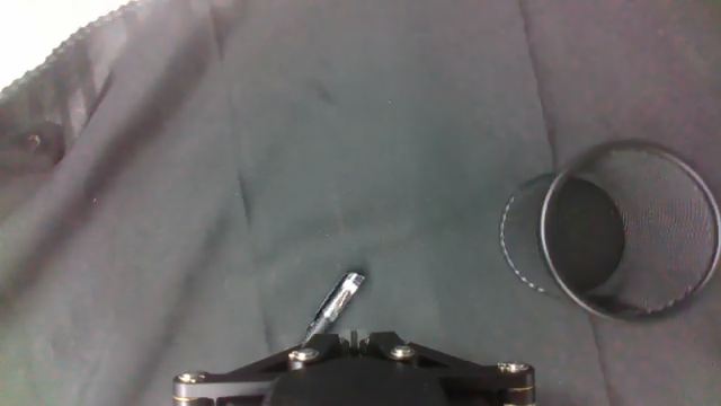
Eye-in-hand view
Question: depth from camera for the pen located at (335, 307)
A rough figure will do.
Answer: Looks like 34 cm.

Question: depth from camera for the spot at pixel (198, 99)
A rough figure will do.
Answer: Approximately 36 cm.

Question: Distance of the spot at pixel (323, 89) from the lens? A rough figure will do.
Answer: I'd estimate 36 cm.

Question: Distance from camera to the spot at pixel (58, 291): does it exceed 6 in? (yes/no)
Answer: Yes

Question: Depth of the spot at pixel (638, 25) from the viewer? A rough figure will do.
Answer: Somewhere near 36 cm.

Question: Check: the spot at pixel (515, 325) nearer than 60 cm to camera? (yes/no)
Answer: Yes

